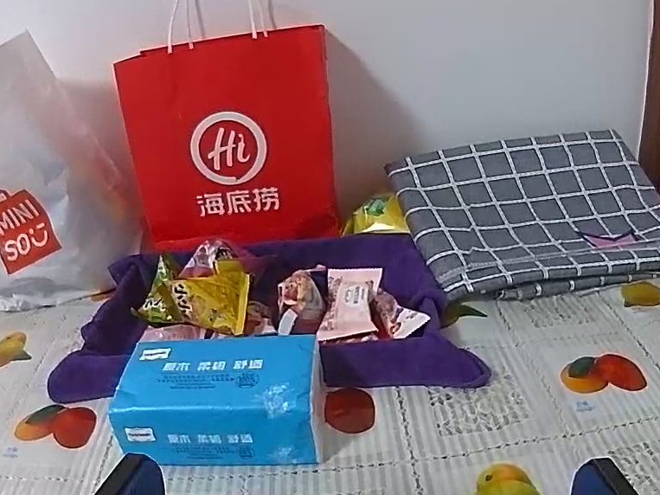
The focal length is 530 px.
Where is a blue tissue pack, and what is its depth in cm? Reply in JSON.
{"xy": [211, 402], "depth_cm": 35.2}
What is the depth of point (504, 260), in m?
0.549
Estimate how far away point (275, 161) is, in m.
0.557
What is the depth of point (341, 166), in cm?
68.1
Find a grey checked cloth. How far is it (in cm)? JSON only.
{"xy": [504, 219], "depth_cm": 60.7}
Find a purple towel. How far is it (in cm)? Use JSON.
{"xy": [423, 359], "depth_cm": 43.6}
